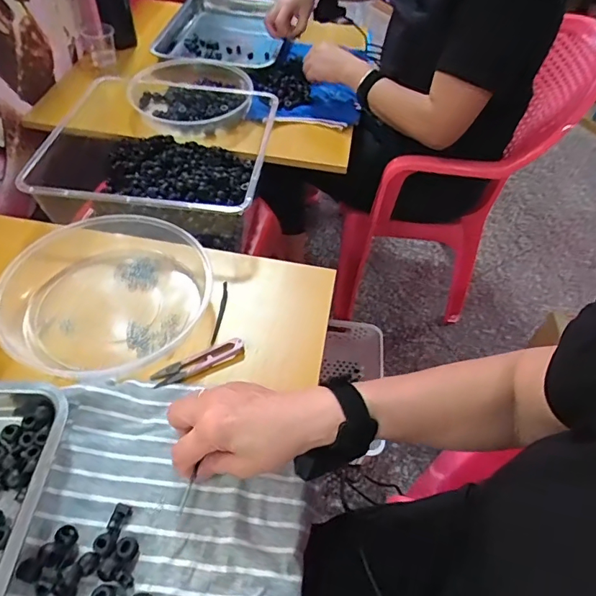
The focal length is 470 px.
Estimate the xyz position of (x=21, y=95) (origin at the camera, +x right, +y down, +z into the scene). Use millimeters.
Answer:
(-491, -360, 835)

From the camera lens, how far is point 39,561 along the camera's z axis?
367 millimetres

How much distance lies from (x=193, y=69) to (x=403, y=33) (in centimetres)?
40.5

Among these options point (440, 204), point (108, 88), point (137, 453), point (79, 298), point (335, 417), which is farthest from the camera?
point (440, 204)

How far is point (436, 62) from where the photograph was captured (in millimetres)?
965

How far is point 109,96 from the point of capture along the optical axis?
2.529 feet

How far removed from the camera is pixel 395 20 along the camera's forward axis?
2.722 ft

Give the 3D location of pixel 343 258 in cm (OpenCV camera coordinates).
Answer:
(10.7, -9.3, 109.6)

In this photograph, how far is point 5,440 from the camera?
0.428 meters

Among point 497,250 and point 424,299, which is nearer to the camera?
point 424,299

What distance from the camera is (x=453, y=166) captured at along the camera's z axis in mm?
826

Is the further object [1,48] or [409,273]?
[409,273]

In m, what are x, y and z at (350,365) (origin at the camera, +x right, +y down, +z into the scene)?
(0.125, 0.161, 1.126)

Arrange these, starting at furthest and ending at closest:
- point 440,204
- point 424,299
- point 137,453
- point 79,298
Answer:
1. point 424,299
2. point 440,204
3. point 79,298
4. point 137,453

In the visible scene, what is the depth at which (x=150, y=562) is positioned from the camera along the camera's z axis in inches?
15.09

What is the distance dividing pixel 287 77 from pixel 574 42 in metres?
0.559

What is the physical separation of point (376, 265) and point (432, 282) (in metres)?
0.167

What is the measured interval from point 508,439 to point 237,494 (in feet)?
0.808

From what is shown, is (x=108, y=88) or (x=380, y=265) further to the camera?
(x=380, y=265)

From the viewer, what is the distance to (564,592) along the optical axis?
390 millimetres

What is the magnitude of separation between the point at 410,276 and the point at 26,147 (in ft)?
3.175

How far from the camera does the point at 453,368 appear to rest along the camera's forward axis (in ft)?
1.389

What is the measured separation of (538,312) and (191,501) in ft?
3.783
